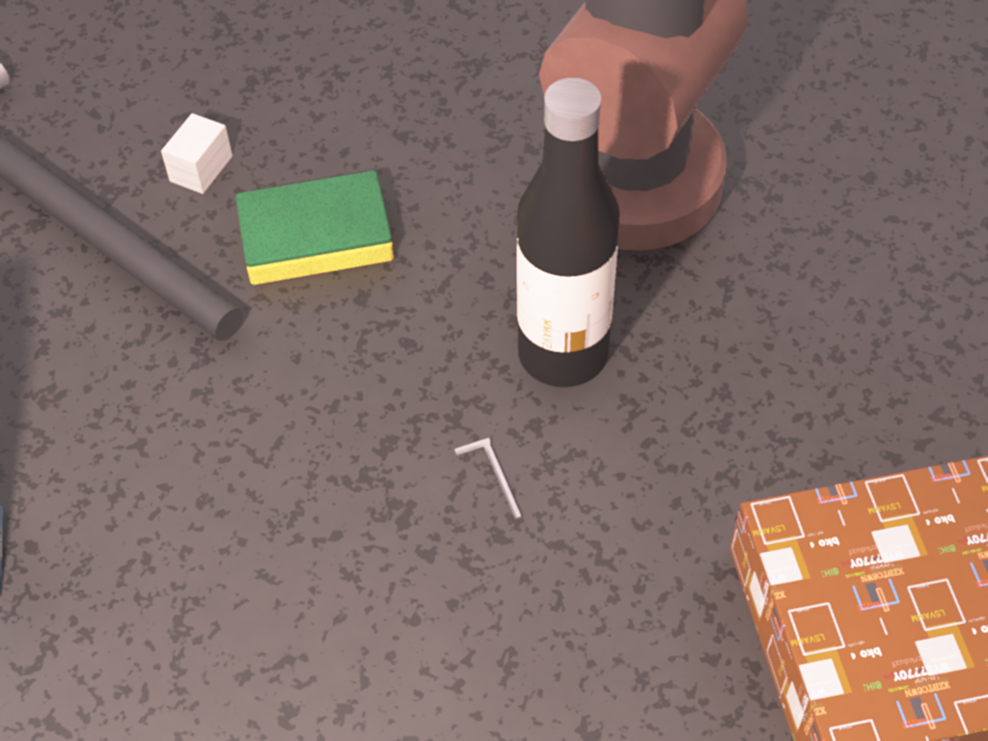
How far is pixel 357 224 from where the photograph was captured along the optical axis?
1019 millimetres

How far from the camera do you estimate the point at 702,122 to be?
3.458 feet

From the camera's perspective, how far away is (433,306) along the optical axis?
1.01 meters

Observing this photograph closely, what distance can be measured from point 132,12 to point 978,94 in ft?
2.15

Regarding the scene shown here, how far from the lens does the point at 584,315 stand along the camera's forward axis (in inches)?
35.76

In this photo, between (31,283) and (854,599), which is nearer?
(854,599)

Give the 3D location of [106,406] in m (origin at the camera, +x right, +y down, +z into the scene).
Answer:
(-0.250, 0.023, 0.967)

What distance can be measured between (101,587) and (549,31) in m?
0.55

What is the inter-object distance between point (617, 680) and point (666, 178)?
350 mm

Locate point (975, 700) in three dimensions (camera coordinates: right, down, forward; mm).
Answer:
(252, 173, 783)

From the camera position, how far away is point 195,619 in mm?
880

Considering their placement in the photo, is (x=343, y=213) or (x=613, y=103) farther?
(x=343, y=213)

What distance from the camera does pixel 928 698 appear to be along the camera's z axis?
0.79m

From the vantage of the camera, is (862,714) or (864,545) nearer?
(862,714)

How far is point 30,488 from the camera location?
0.93m

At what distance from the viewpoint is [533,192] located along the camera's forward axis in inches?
33.52

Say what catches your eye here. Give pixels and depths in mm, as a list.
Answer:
- block [197, 153]: 1048 mm
- sponge [314, 227]: 1018 mm

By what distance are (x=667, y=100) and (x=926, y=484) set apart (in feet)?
0.90
